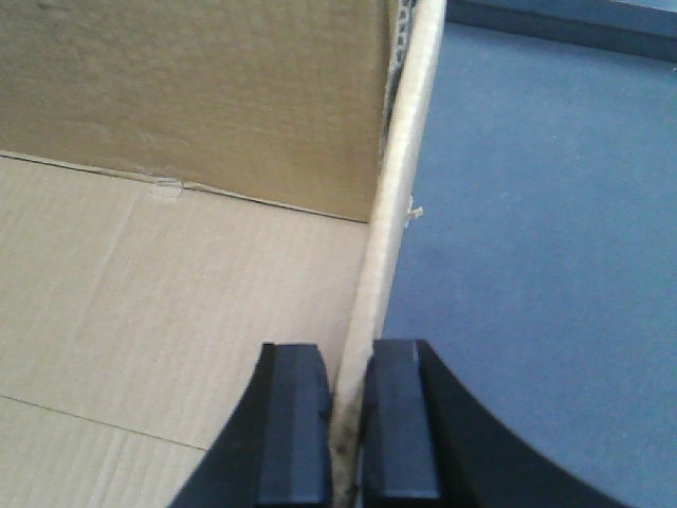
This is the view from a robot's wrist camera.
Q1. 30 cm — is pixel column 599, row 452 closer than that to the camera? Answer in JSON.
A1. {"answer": false}

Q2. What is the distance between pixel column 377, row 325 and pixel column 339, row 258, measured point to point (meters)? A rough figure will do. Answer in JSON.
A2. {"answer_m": 0.22}

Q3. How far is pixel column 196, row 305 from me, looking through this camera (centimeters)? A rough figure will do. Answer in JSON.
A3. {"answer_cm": 30}

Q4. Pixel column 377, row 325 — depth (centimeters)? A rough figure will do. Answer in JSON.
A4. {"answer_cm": 11}

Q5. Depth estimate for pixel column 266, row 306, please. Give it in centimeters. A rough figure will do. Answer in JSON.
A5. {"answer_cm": 30}

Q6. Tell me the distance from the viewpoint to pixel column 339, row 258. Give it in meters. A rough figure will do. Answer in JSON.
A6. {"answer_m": 0.33}

